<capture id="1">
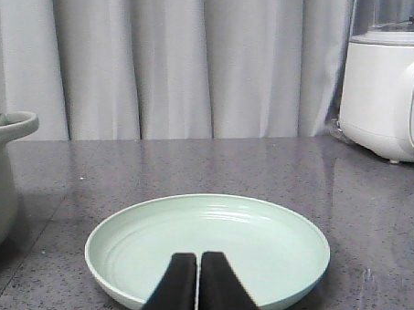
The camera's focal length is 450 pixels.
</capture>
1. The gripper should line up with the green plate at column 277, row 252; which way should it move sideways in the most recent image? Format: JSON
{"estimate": "right"}
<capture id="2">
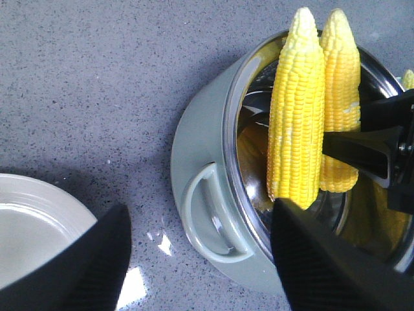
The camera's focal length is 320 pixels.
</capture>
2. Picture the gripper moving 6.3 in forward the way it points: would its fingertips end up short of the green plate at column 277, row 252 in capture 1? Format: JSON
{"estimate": true}
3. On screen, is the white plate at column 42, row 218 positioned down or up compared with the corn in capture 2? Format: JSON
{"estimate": "down"}
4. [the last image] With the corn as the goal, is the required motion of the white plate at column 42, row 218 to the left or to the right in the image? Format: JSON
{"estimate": "right"}
